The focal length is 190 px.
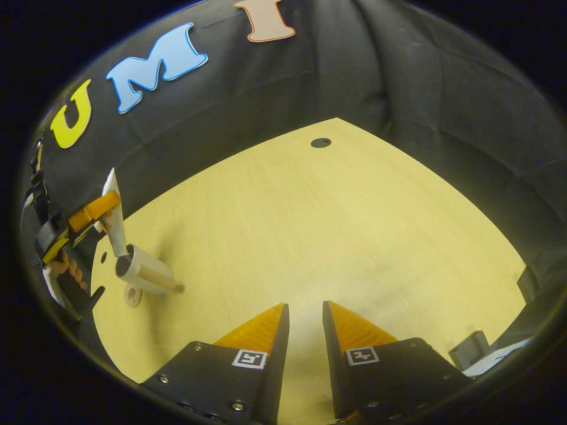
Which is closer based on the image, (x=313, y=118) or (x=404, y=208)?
(x=404, y=208)

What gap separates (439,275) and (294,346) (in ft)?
0.760

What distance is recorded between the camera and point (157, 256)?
0.372 m

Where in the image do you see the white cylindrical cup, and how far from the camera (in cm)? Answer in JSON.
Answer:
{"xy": [140, 271], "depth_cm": 22.8}

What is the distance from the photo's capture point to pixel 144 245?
41.2 cm

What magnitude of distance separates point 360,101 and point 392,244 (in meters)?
0.593

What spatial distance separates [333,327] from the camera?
0.321ft

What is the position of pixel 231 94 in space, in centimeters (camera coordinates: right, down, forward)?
(-16.2, -40.6, 47.2)

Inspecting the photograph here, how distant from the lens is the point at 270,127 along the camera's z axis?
594mm

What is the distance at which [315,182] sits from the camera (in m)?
0.388

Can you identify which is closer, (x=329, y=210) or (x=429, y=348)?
(x=429, y=348)

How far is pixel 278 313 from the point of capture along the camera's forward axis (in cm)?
12.5

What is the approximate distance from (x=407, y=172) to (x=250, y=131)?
0.486 metres

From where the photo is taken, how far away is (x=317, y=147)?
0.476m

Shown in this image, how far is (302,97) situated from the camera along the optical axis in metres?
0.536

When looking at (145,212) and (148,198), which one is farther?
(148,198)

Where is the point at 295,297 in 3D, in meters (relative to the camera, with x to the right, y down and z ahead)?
(0.015, 0.131, 0.243)

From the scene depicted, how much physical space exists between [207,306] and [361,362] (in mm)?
279
